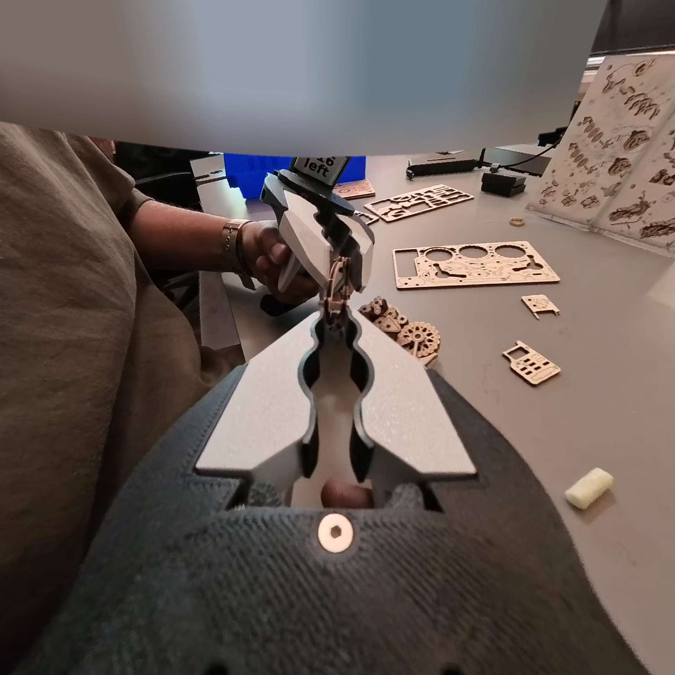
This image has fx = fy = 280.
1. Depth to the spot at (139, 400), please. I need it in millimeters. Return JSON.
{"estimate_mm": 194}
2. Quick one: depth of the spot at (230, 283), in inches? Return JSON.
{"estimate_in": 14.5}
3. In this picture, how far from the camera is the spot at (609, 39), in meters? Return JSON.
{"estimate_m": 0.337}
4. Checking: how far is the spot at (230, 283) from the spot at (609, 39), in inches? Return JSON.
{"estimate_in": 21.4}
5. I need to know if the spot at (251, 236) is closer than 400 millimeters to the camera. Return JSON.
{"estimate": true}
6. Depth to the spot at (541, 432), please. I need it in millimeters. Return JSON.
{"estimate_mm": 184}
